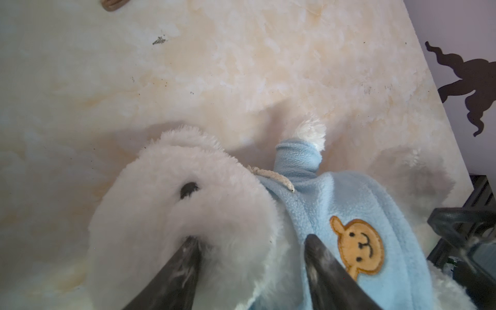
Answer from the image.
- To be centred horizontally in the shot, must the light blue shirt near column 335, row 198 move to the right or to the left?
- left
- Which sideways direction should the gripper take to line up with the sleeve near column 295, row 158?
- right
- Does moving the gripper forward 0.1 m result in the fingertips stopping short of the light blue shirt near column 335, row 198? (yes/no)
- no
